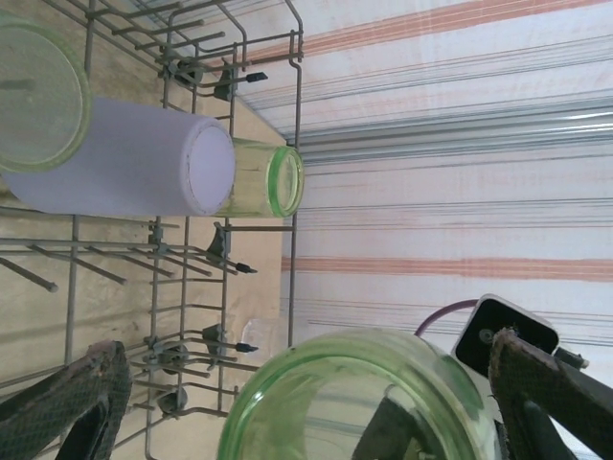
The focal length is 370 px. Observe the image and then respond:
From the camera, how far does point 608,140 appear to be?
61.9 cm

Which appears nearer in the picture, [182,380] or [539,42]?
[182,380]

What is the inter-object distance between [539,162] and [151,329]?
671 mm

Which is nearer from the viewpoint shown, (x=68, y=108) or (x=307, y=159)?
(x=68, y=108)

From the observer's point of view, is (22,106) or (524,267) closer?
(22,106)

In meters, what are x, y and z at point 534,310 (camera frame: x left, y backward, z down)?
(-0.396, -0.630, 0.140)

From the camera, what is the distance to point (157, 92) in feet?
1.383

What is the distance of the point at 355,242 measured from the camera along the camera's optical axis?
2.470 ft

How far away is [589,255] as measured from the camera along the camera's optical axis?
0.611 m

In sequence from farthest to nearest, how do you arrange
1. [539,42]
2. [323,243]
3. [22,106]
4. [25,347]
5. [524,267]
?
[323,243]
[524,267]
[539,42]
[25,347]
[22,106]

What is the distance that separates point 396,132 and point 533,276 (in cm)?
35.6

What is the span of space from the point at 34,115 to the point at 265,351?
0.539 meters

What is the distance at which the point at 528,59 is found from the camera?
1.639ft

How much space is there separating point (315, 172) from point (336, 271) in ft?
0.710

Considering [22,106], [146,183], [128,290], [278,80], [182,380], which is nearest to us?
[22,106]

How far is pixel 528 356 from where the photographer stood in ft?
0.259

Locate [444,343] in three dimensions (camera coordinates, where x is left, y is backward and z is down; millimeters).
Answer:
(-258, -673, 210)

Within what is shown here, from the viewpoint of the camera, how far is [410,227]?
719 mm

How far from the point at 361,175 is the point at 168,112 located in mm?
586

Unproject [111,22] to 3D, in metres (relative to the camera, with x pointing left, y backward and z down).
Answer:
(0.185, -0.358, -0.199)

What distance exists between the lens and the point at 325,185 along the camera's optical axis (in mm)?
790

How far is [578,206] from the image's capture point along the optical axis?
0.625 m

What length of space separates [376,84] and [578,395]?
1.904 ft
